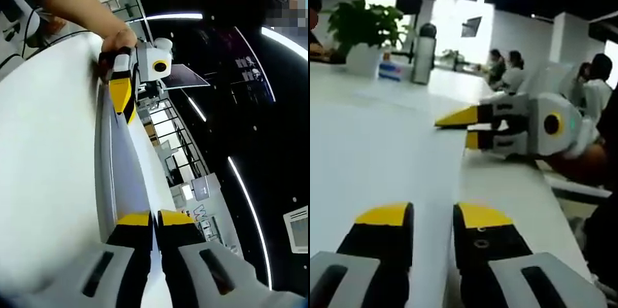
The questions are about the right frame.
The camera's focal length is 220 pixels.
**Question:** Does the gap between the lens and point [567, 50] exceed 9m?
**Answer:** No.

**Question:** Under 2m from the camera, point [450, 28]?
**Answer:** No.

**Question:** For this image, determine the depth of point [607, 44]. Round it.
**Answer:** 4.0m.

**Question:** Camera distance of point [311, 247]? Round it.
**Answer:** 0.1m.

**Question:** Ranking point [555, 135] and point [565, 36] by distance from the camera, which comes out farther?
**Answer:** Point [565, 36].

**Question:** distance from camera to point [376, 160]? Round it.
**Answer:** 0.2m.

